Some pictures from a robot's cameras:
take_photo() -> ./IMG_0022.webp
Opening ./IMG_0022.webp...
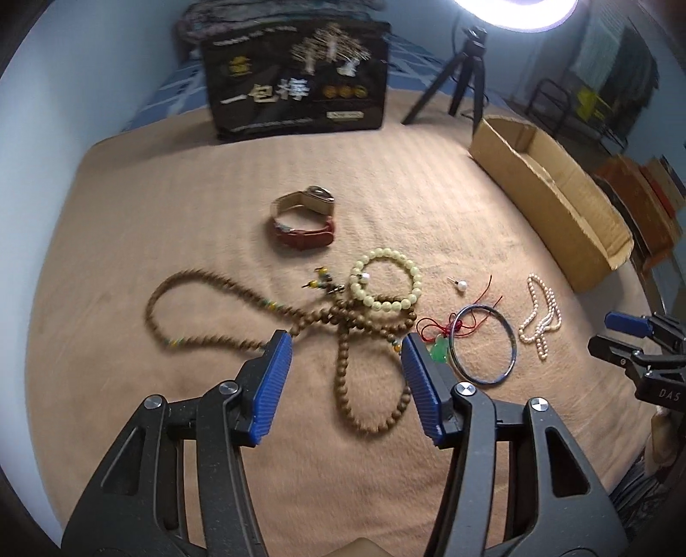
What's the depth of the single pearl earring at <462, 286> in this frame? 8.5 inches
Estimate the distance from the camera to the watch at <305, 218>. 9.7 inches
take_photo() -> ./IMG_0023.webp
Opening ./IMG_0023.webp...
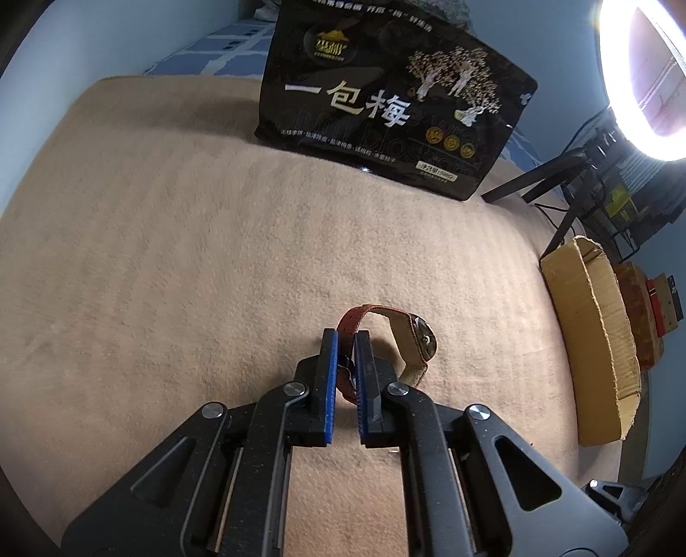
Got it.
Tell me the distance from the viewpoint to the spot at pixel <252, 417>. 2.5 inches
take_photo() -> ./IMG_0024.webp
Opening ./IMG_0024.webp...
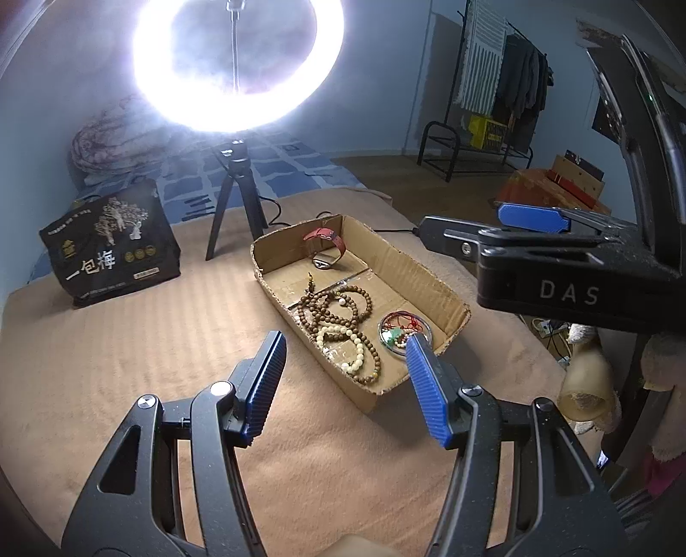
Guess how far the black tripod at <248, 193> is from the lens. 13.7 inches
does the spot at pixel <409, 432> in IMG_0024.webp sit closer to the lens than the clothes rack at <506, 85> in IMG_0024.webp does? yes
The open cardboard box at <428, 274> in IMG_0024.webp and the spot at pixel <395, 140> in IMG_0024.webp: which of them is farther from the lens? the spot at pixel <395, 140> in IMG_0024.webp
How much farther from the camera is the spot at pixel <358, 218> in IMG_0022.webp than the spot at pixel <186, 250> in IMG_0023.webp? 3.9 inches
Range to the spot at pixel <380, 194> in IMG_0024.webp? 26.0 inches
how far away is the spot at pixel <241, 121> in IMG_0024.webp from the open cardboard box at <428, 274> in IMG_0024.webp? 12.5 inches
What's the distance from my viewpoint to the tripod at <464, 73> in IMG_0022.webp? 11.9 inches
